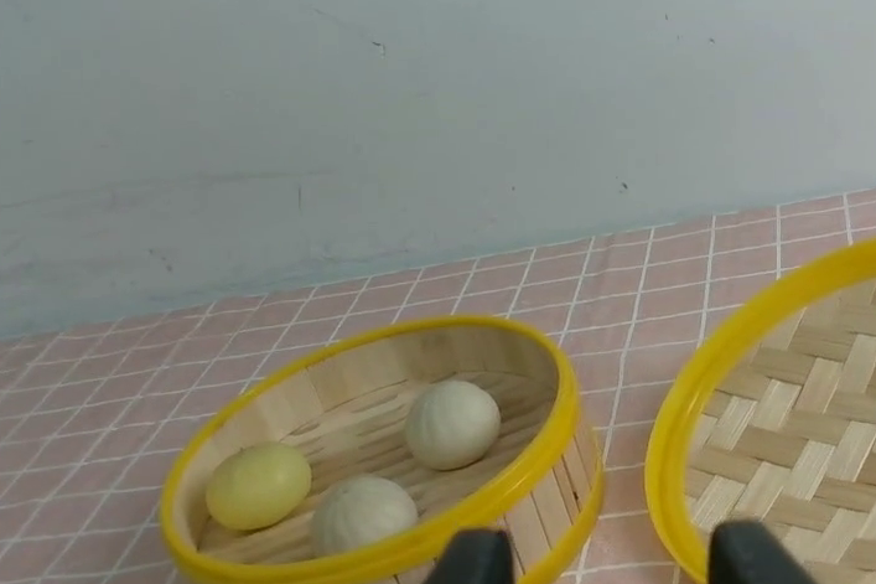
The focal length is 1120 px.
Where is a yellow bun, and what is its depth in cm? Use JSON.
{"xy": [258, 485], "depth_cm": 58.9}
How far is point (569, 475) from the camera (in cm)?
55.5
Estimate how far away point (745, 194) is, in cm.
85.4
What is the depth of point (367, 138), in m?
0.874
